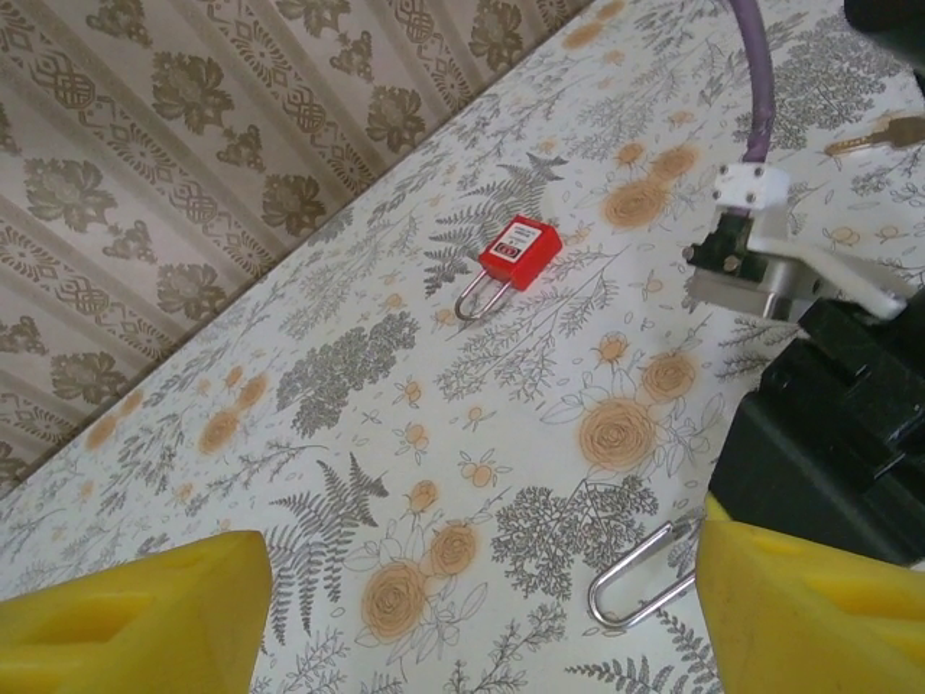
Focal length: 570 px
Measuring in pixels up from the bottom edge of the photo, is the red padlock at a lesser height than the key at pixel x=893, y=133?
yes
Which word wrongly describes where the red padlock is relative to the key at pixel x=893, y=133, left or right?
right
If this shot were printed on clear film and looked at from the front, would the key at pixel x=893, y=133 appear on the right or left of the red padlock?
right
